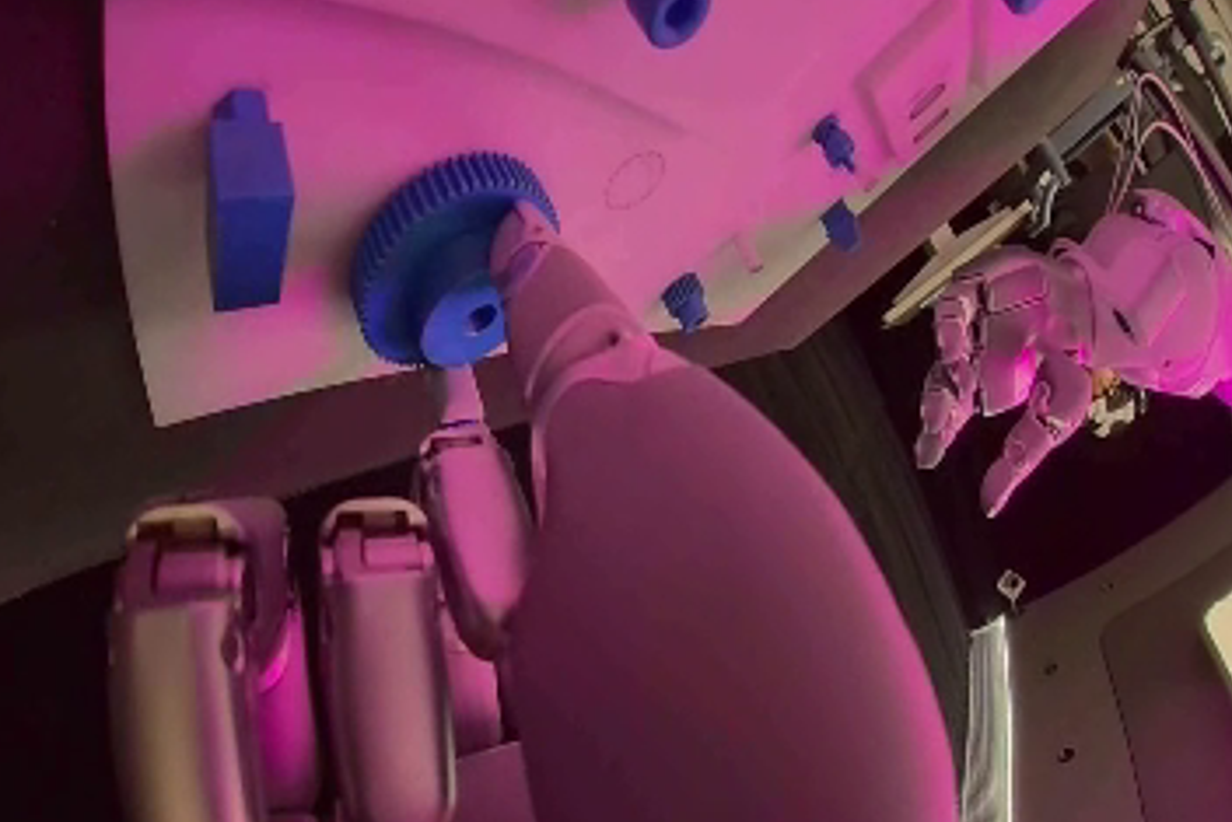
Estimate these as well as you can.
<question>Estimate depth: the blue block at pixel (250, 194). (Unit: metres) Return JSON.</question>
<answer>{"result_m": 0.059}</answer>
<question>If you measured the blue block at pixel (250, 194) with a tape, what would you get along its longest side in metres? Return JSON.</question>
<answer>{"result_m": 0.033}</answer>
